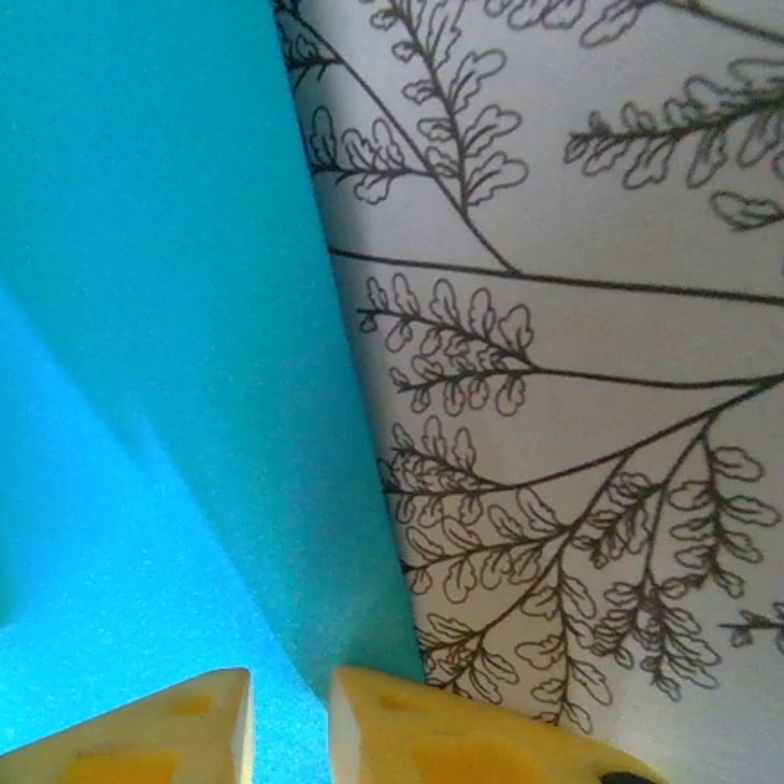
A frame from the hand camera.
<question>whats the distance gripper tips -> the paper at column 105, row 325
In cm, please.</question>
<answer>approximately 5.8 cm</answer>
